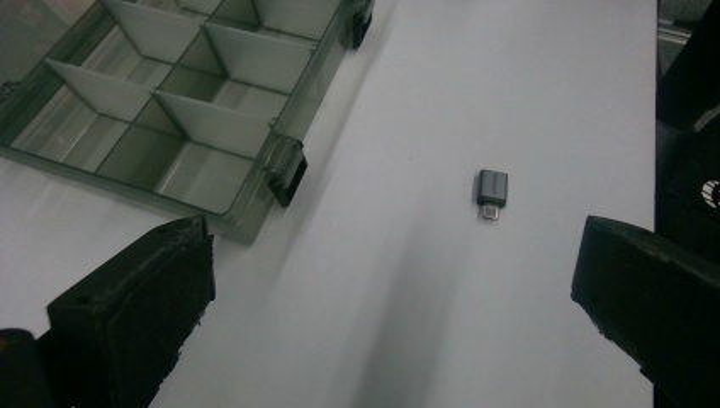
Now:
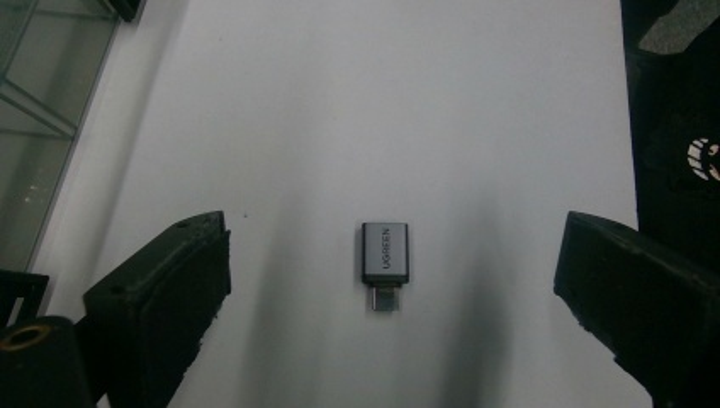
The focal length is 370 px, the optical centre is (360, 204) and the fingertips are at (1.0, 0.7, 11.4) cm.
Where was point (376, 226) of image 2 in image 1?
[489, 172]
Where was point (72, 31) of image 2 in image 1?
[314, 51]
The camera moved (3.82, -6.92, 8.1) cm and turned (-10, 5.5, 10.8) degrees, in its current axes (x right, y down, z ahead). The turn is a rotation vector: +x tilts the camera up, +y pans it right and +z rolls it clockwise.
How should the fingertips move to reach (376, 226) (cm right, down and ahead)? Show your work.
In image 1: (489, 172)
Lens distortion: small
Without the rotation = (489, 172) rotated by (10, -5.5, -10.8) degrees = (440, 87)
Parallax in y = 87 - 226 = -139 px
Pixels from centre = 87 - 204 = -117 px
Depth = (focal length · move down - pixels from centre · move ahead) / parallax = (370 · (-6.92) - (-117) · 8.1) / (-139) = (-2560.4 - (-947.7)) / (-139) = -1612.7 / (-139) = 11.6 cm
Right of the camera = (x - centre x) · depth / focal length = (376 - 360) · 11.6 / 370 = 0.5 cm
Down from the camera = (y - centre y) · depth / focal length = (226 - 204) · 11.6 / 370 = 0.7 cm
Offset = (right, down, depth) - fingertips = (0.5, 0.7, 11.6) - (1.0, 0.7, 11.4) = (-0.5, 0.0, 0.2) cm
Between the fingers? yes
